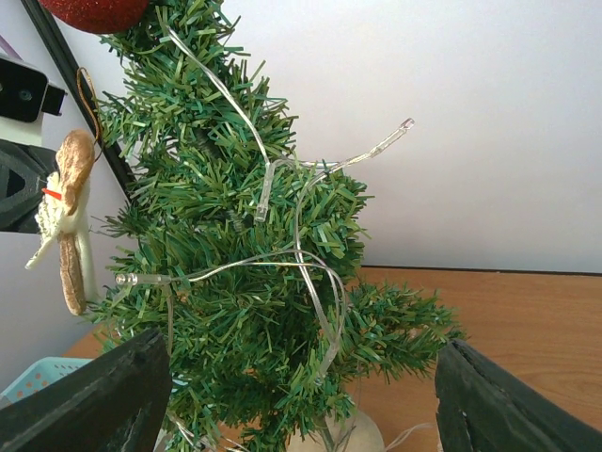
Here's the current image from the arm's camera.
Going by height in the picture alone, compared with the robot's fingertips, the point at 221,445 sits lower.
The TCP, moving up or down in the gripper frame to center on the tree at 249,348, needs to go 9.3 cm down.
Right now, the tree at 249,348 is 13.3 cm from the gripper tips.
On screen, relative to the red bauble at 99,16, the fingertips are lower.
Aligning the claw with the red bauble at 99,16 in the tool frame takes 8.3 cm to the left and 7.9 cm up.
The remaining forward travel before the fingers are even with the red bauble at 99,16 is 9.7 cm.
